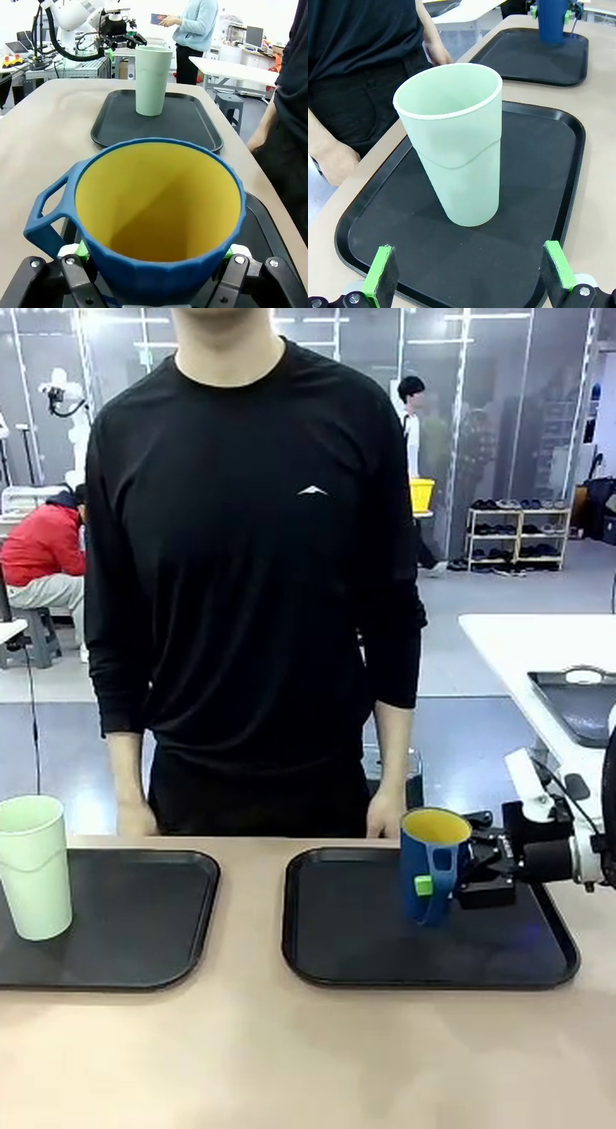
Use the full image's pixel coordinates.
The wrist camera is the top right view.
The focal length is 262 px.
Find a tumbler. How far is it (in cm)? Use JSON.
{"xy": [453, 142], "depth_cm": 18.8}
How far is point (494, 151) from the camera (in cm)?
22.4
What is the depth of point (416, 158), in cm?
38.4
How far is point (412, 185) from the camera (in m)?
0.350
